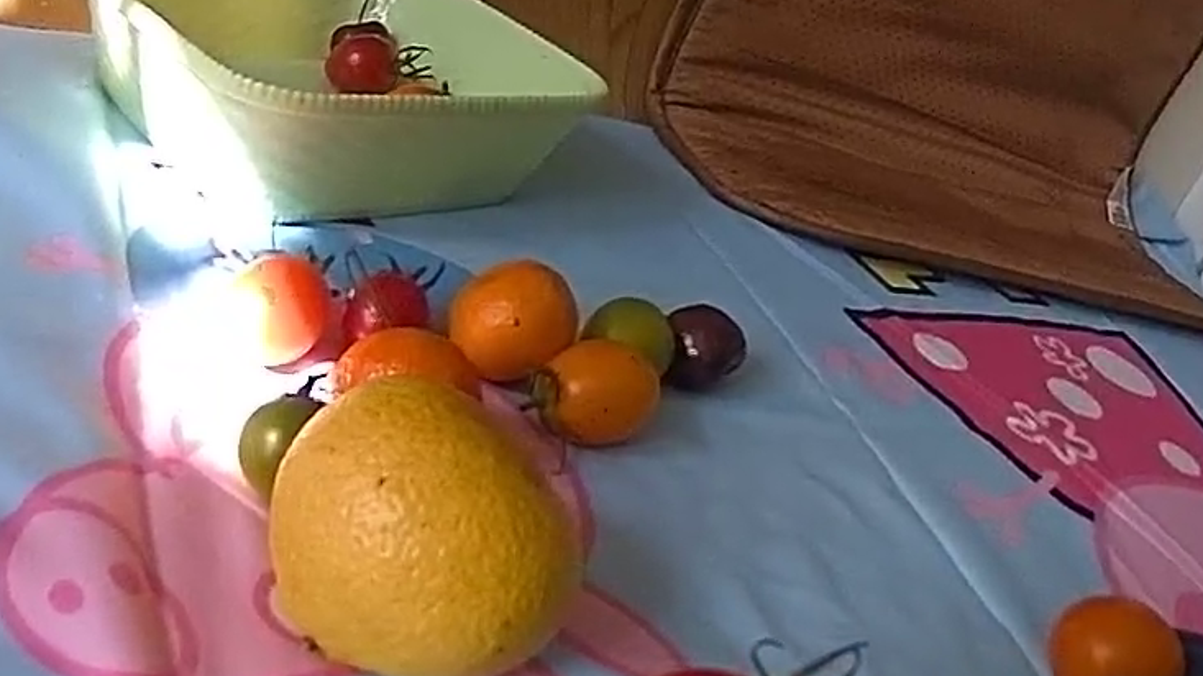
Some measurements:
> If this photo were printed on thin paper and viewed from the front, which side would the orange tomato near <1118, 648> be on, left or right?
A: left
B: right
B: right
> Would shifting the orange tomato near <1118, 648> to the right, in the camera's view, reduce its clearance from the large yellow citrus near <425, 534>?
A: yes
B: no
B: no
